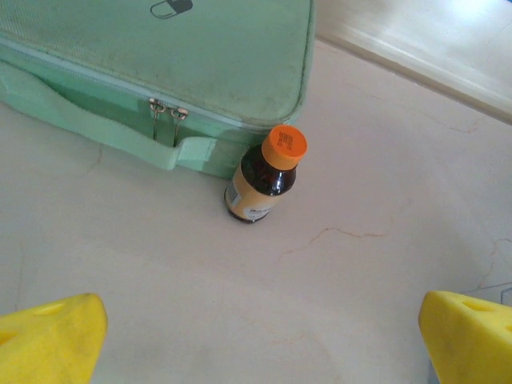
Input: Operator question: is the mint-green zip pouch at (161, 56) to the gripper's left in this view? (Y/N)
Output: Y
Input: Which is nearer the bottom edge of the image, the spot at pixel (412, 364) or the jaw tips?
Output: the spot at pixel (412, 364)
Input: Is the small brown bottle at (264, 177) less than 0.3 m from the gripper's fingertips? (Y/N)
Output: Y
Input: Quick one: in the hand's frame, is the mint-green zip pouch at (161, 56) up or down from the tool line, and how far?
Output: 0.062 m up
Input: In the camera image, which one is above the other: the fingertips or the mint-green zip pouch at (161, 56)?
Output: the mint-green zip pouch at (161, 56)
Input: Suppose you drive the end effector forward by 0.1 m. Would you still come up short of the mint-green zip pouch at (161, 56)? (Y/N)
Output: Y
